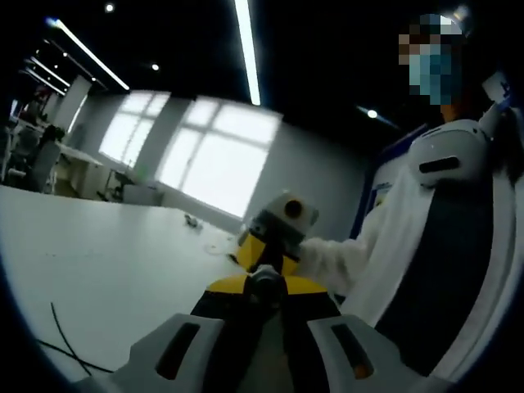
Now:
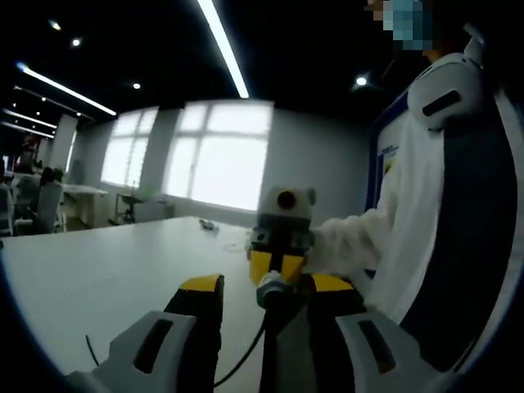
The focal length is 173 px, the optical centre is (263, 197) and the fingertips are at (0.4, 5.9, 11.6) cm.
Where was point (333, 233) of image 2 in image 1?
[314, 252]
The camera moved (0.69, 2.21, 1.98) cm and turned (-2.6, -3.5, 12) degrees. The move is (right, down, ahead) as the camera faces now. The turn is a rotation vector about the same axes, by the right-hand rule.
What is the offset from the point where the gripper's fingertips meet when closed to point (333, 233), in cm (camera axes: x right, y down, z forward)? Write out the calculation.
In image 1: (314, 252)
Lens distortion: small
Without the rotation = (314, 252) rotated by (2.6, 3.5, -12) degrees = (335, 232)
Shift in x = 335 - 333 = 2 px, too small to triangulate
Estimated depth ≈ 33.6 cm
Right of the camera ≈ 14.6 cm
Down from the camera ≈ 7.7 cm
Offset = (right, down, depth) - fingertips = (14.6, 7.7, 33.6) - (0.4, 5.9, 11.6) = (14.2, 1.8, 22.0) cm
Would the fingertips close on that exact spot? no
